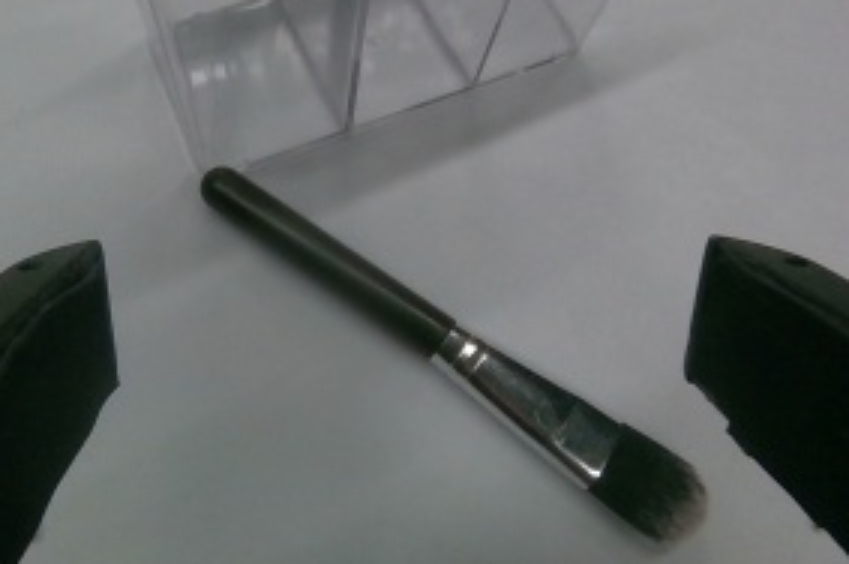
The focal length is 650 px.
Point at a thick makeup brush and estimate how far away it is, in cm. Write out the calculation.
Pixel: (625, 469)
Opposite edges: (225, 169), (697, 523)
Size in the image = √((697 − 225)² + (523 − 169)²) = 590 px
Actual size ≈ 13.8 cm
Depth = focal length × actual size / size in the image = 650 × 13.8 / 590 = 15.2 cm
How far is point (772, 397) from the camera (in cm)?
7.4
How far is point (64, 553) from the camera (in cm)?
14.2
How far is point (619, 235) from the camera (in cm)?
18.0
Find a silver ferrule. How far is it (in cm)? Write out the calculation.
Pixel: (568, 430)
Opposite edges: (445, 339), (608, 461)
Size in the image = √((608 − 445)² + (461 − 339)²) = 204 px
Actual size ≈ 4.5 cm
Depth = focal length × actual size / size in the image = 650 × 4.5 / 204 = 14.3 cm
